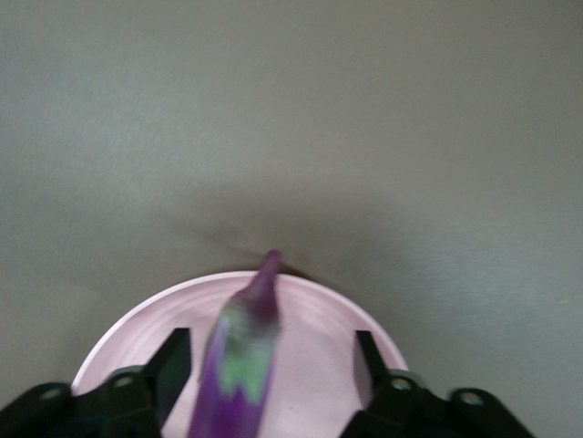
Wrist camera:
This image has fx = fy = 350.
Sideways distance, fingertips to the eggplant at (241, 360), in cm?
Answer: left: 1.4 centimetres
